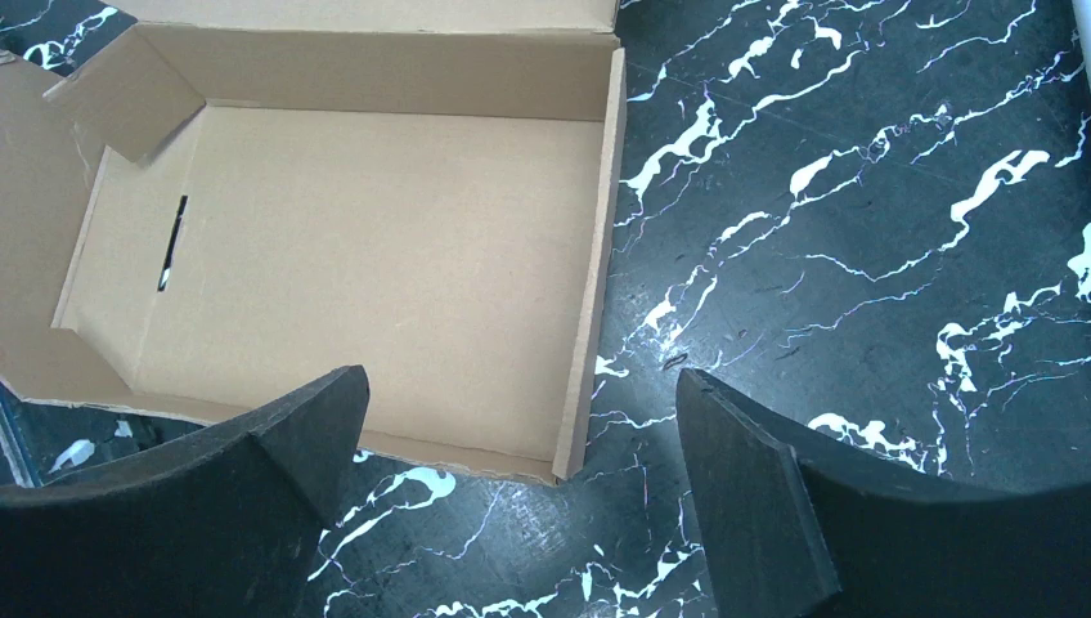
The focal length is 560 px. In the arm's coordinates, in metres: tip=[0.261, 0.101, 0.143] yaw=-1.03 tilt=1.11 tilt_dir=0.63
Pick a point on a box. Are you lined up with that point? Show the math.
Box: pixel (335, 209)
Spot straight below the gripper: (570, 409)
Offset right in the picture ~ -0.133 m
Offset up in the picture ~ 0.113 m
Picture right, in the arm's axes = (cos(yaw), sin(yaw)) = (cos(-1.03), sin(-1.03)) = (0.515, -0.857)
Picture up, in the arm's axes = (-sin(yaw), cos(yaw)) = (0.857, 0.515)
Move = offset right * picture right + offset up * picture up = -0.133 * (0.515, -0.857) + 0.113 * (0.857, 0.515) = (0.028, 0.172) m
Goal = tip + move = (0.261, 0.101) + (0.028, 0.172) = (0.289, 0.273) m
Length of the move = sqrt(0.028**2 + 0.172**2) = 0.174 m
Lined up (within 0.02 m)? 0.174 >= 0.02, so no
